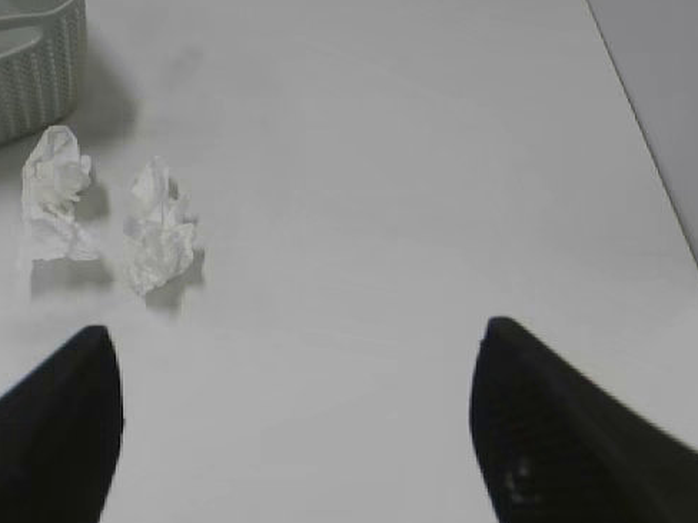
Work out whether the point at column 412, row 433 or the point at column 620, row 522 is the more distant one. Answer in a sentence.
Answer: Of the point at column 412, row 433 and the point at column 620, row 522, the camera is farther from the point at column 412, row 433.
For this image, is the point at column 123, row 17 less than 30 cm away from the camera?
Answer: nope
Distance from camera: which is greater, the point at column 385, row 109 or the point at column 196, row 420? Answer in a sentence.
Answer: Comparing the point at column 385, row 109 with the point at column 196, row 420, the object at greater depth is the point at column 385, row 109.
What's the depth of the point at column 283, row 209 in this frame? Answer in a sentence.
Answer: In camera coordinates, the point at column 283, row 209 has a depth of 44.0 cm.
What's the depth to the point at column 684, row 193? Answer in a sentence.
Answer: Along the camera's viewing axis, the point at column 684, row 193 is 48.9 cm out.
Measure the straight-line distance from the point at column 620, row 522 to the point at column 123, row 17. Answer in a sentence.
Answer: Measured in 3D, the distance from the point at column 620, row 522 to the point at column 123, row 17 is 53.6 cm.
